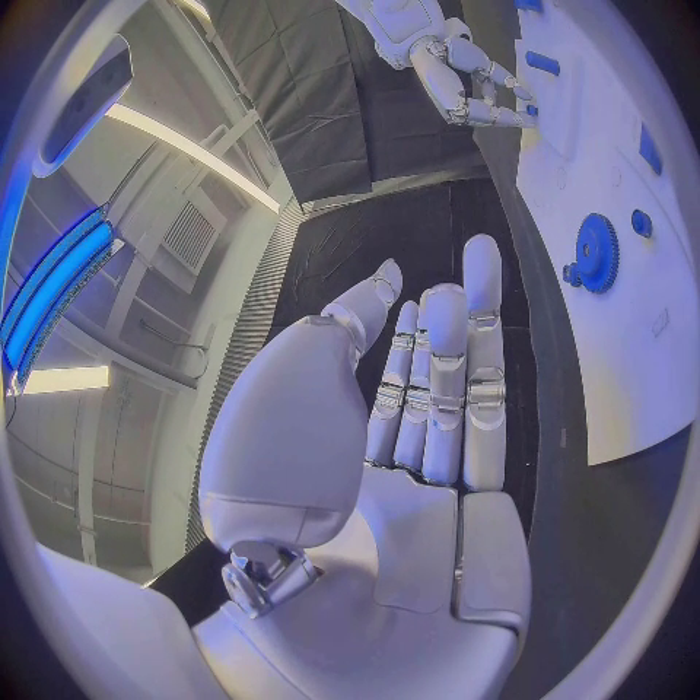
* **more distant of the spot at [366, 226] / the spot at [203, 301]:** the spot at [203, 301]
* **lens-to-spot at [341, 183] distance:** 120.9 centimeters
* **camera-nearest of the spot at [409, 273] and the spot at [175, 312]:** the spot at [409, 273]
